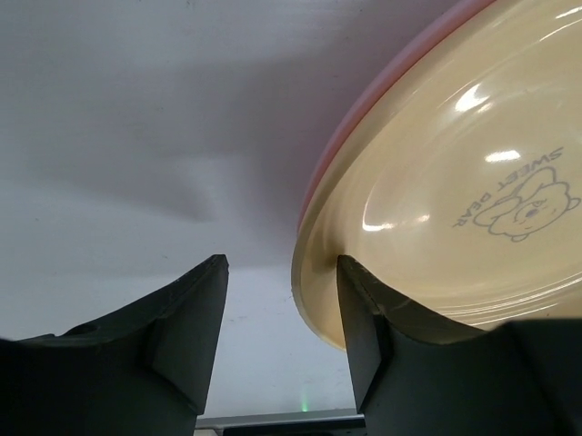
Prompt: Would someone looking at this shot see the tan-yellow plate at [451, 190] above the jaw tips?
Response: yep

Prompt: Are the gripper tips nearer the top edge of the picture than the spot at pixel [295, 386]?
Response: yep

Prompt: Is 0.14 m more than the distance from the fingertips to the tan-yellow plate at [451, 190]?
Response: yep

